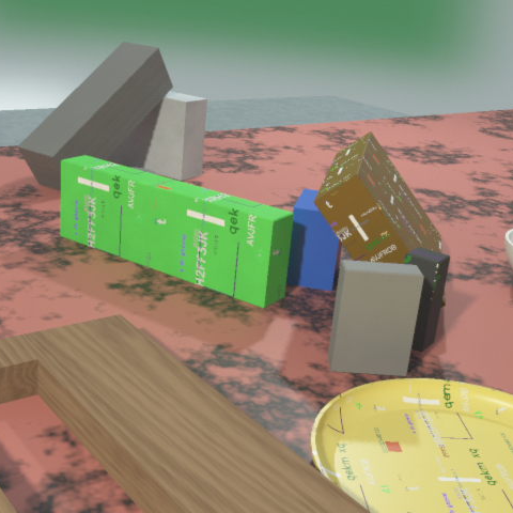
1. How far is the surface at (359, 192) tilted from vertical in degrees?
0 degrees
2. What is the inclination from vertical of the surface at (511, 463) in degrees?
90 degrees
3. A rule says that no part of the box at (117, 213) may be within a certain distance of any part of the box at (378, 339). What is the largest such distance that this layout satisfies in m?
0.067 metres
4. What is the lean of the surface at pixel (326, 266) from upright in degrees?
0 degrees
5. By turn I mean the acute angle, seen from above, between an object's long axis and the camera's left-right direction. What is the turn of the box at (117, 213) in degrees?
33 degrees
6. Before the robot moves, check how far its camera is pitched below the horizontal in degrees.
20 degrees
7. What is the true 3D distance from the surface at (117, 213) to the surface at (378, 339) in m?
0.209 metres
